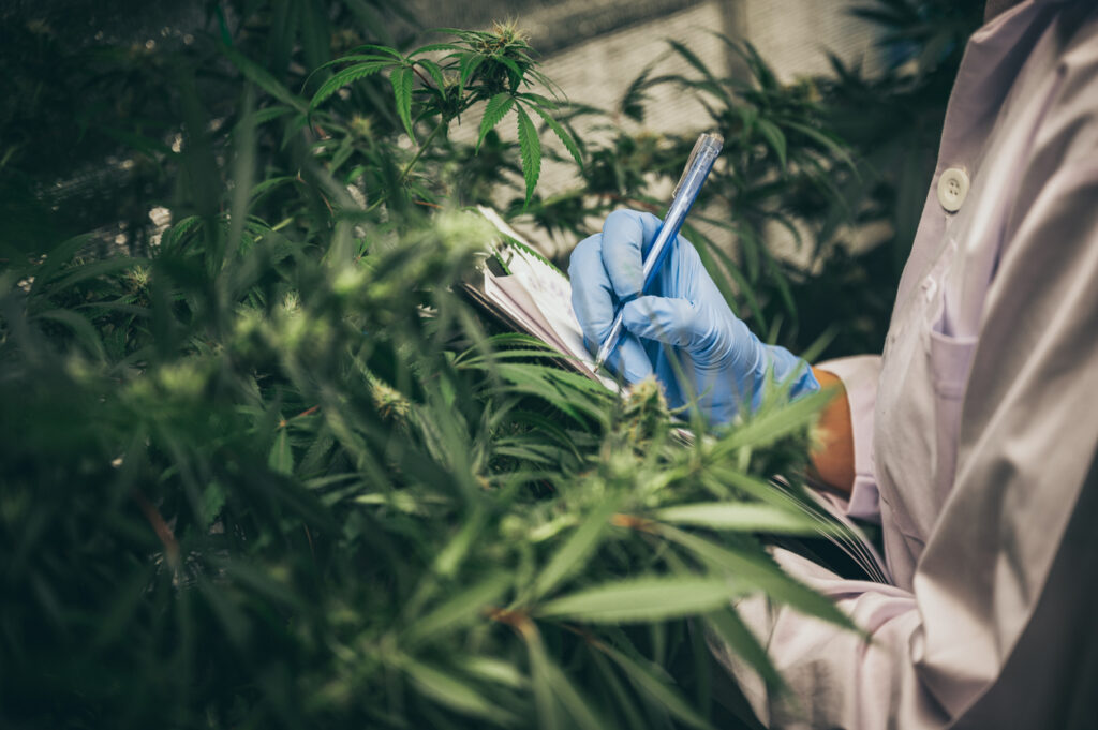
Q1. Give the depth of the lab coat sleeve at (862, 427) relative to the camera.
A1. about 439 mm

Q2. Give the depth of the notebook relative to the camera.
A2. about 360 mm

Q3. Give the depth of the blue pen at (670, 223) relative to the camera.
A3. about 385 mm

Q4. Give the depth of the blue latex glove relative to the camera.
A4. about 375 mm

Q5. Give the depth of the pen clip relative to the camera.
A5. about 384 mm

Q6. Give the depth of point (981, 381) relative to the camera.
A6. about 292 mm

